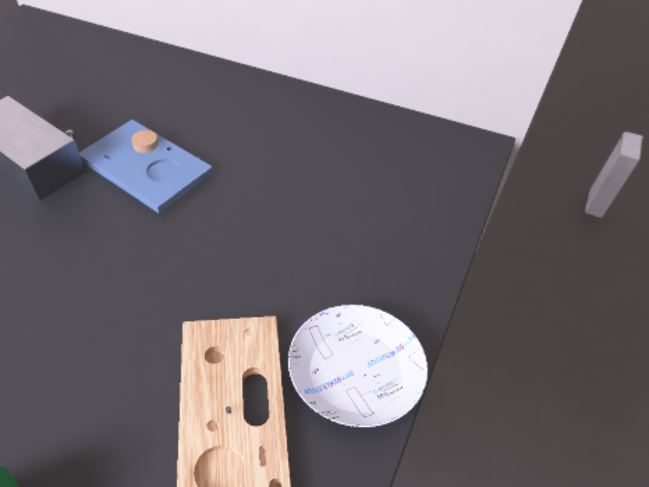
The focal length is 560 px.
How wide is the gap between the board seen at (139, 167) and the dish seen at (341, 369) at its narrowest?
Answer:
270 millimetres
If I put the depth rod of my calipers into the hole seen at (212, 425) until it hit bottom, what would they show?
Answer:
5 millimetres
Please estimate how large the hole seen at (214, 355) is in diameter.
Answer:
22 millimetres
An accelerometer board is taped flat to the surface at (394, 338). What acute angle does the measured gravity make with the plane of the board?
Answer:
54 degrees
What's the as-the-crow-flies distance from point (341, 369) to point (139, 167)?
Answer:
414 millimetres
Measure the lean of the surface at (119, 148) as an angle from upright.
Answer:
90 degrees
